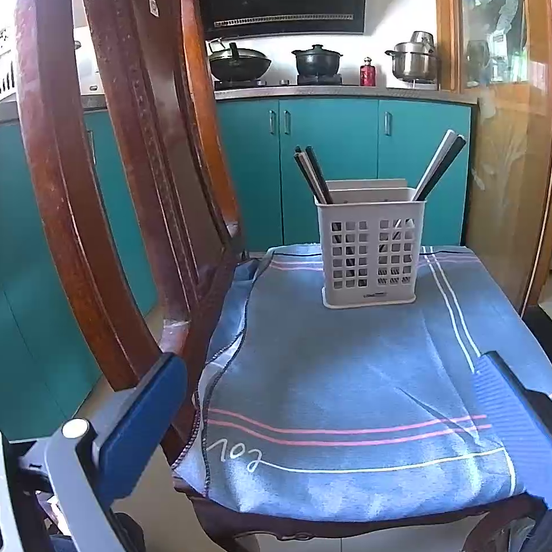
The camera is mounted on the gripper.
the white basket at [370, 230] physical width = 133 mm
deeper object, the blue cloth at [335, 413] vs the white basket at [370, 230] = The white basket
